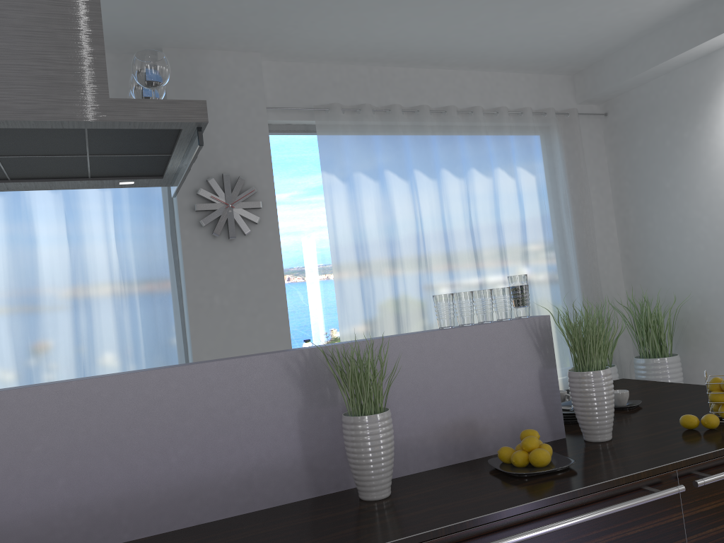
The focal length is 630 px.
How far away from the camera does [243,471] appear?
182 cm

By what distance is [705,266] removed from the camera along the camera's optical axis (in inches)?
218

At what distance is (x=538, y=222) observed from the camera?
5962mm

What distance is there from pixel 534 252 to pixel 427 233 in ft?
3.79

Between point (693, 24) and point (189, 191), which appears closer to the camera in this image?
point (189, 191)

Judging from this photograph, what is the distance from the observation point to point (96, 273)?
4468mm

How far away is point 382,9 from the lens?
4493 mm

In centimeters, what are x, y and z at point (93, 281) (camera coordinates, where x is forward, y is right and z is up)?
(446, -191, -7)

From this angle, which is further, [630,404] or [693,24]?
[693,24]

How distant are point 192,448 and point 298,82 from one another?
160 inches

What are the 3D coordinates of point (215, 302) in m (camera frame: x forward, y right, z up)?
(4.67, -1.09, -0.23)

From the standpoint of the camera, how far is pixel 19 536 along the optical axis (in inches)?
62.8

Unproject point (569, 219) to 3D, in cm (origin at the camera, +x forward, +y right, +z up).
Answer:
(609, 201, 50)

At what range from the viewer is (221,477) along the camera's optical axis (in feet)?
5.90

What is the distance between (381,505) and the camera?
1.74 m

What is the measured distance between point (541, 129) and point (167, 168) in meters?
4.56

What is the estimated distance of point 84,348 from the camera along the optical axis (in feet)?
14.4

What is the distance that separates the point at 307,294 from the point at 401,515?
3666 millimetres

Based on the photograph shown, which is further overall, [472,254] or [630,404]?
[472,254]

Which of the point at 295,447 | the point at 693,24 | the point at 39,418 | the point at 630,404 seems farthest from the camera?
the point at 693,24

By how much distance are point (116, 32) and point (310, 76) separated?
1575 mm

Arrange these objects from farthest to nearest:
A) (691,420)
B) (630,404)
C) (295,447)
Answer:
(630,404), (691,420), (295,447)

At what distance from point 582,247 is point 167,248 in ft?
12.9
